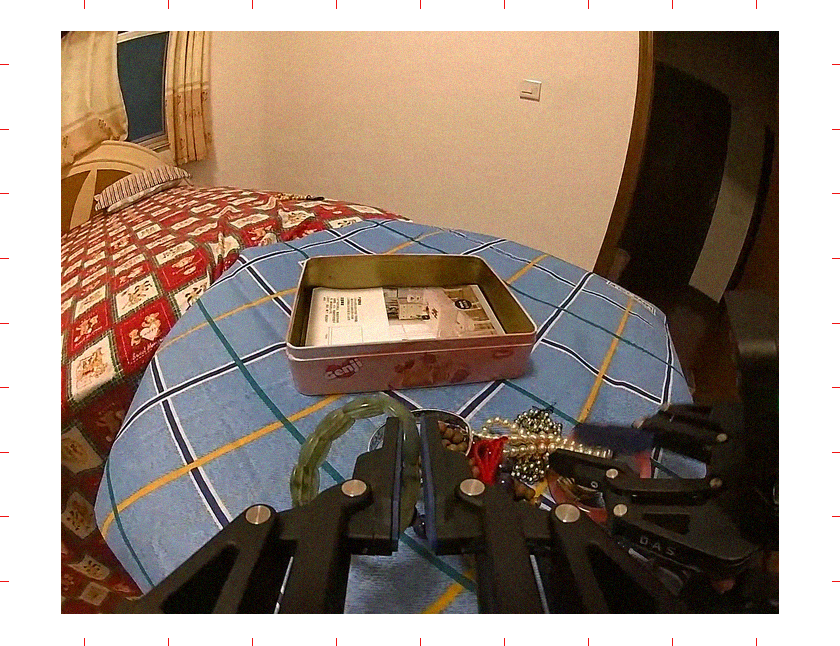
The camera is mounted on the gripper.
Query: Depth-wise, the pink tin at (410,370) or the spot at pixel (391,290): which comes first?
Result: the pink tin at (410,370)
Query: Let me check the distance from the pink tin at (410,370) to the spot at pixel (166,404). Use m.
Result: about 0.202m
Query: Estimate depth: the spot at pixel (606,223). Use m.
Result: about 1.077m
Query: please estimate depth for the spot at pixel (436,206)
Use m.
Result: about 1.462m
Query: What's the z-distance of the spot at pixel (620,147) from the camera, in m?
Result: about 0.890m
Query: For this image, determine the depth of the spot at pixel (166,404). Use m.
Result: about 0.179m
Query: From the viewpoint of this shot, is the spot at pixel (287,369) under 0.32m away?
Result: yes
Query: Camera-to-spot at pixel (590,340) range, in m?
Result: about 0.308m
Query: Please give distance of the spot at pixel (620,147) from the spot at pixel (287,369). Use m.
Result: about 1.335m
